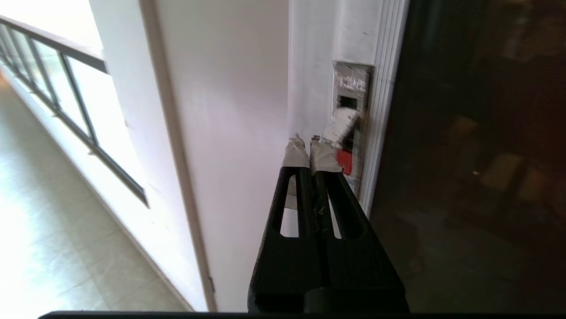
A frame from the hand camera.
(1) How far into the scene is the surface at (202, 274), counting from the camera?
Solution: It's 126.1 cm away.
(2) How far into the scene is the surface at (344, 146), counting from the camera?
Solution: It's 21.0 cm away.
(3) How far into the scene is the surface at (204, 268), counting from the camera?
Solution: It's 125.0 cm away.
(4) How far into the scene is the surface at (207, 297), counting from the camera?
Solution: It's 133.2 cm away.
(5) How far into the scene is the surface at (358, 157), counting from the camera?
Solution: It's 21.1 cm away.
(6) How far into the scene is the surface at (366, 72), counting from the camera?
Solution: It's 18.8 cm away.
